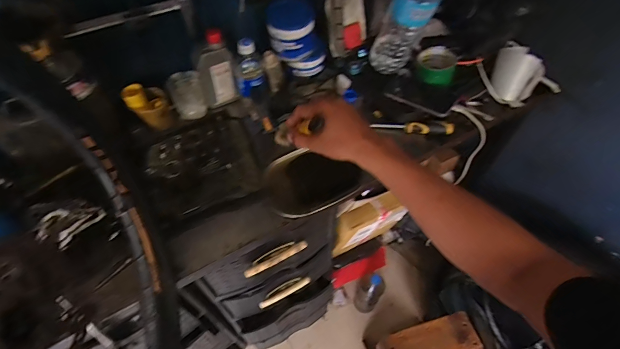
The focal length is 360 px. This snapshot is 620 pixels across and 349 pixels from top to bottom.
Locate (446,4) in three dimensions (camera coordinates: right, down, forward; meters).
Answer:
(0.341, -0.425, 0.888)

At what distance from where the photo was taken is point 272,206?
70.4cm

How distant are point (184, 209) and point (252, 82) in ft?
1.05

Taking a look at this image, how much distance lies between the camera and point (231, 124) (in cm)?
81.6

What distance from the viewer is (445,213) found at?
42.8 centimetres

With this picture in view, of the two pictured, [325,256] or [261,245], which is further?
[325,256]

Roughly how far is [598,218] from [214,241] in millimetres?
985

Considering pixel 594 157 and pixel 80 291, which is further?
pixel 594 157

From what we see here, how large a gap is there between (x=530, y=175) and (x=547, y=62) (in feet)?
1.22

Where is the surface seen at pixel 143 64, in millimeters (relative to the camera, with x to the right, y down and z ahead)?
(-334, -221, 713)

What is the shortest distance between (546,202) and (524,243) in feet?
2.80

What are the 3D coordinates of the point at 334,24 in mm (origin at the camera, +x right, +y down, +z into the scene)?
(57, -346, 819)

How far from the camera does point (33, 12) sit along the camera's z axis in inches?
21.91

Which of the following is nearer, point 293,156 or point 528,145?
point 293,156

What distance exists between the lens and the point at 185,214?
0.69m

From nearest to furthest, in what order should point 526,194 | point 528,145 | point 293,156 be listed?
point 293,156 < point 528,145 < point 526,194

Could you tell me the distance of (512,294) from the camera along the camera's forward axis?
0.39 metres

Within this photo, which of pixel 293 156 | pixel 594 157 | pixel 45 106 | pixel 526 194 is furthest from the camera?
pixel 526 194

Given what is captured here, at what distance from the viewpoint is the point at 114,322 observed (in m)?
0.61

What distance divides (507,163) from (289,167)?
75.0 centimetres

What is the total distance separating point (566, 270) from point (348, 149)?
0.28 metres

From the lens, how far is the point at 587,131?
814 mm

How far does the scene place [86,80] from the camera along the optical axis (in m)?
0.64
